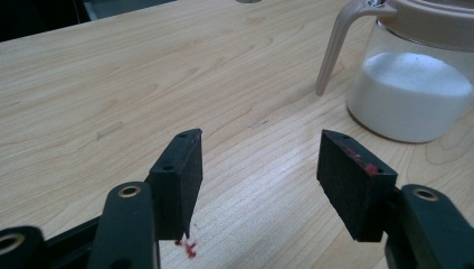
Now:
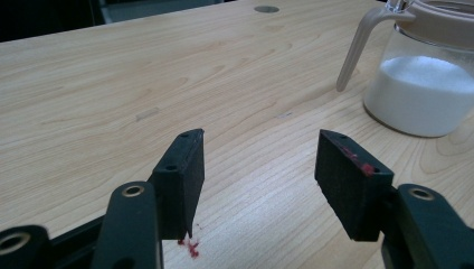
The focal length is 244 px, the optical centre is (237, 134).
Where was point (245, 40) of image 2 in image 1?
[223, 37]
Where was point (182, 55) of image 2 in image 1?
[154, 57]
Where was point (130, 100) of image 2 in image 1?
[92, 114]
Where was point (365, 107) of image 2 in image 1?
[348, 109]
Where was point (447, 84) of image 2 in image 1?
[436, 86]
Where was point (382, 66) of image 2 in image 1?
[365, 66]
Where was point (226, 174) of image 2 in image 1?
hidden
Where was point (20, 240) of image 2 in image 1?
on the gripper
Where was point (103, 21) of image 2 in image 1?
[88, 18]
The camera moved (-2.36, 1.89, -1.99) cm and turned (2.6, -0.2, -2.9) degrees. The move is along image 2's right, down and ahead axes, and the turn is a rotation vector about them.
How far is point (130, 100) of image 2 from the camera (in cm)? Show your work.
Match in image 1: (92, 114)
Lens distortion: small
With the camera's turn undone = (92, 114) rotated by (-2.6, 0.2, 2.9) degrees = (95, 118)
Disparity in x = 95 − 130 = -35 px
Pixels from centre = 95 − 237 = -142 px
Depth = (focal length × move right − pixels from centre × move ahead) / disparity = (244 × (-2.36) − (-142) × (-1.99)) / (-35) = (-575.84 − 282.58) / (-35) = -858.42 / (-35) = 24.5 cm
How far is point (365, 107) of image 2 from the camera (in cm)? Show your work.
Match in image 1: (348, 109)
Lens distortion: small
With the camera's turn undone = (348, 109) rotated by (-2.6, 0.2, 2.9) degrees = (350, 126)
Disparity in y = 126 − 107 = 19 px
Pixels from centre = 126 − 134 = -8 px
Depth = (focal length × move down − pixels from centre × move ahead) / disparity = (244 × 1.89 − (-8) × (-1.99)) / 19 = (461.16 − 15.92) / 19 = 445.24 / 19 = 23.4 cm
